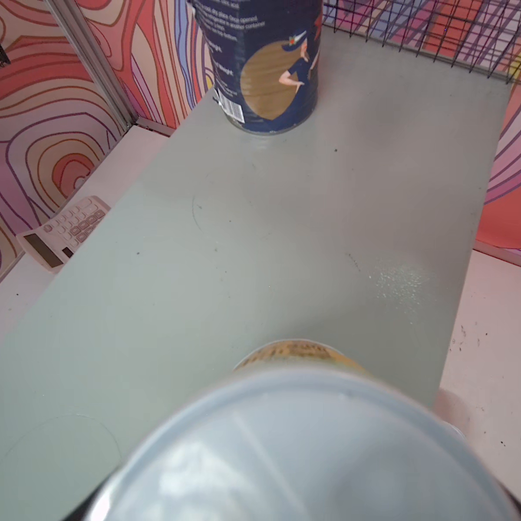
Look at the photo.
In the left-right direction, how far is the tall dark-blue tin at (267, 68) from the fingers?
left by 0.5 inches
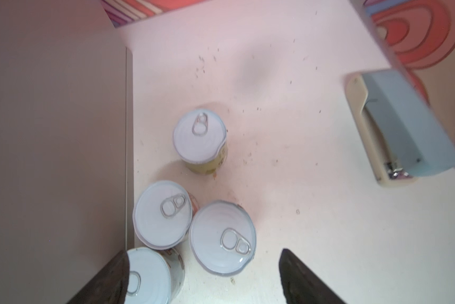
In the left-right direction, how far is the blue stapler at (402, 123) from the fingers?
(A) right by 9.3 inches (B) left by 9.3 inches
(A) right by 9.3 inches
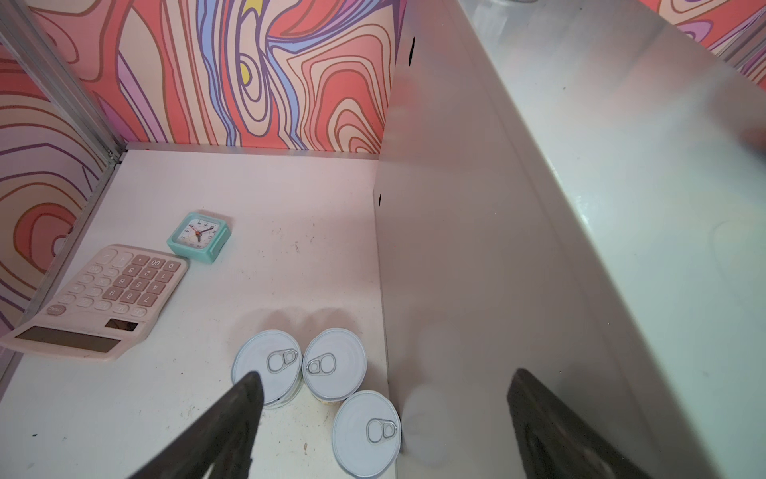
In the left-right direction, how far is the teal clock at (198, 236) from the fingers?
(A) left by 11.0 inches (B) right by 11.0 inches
(A) left by 11.0 inches
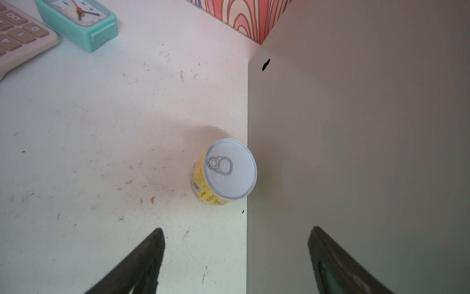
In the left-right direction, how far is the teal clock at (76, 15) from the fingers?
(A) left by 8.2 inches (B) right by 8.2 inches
(A) left by 8.2 inches
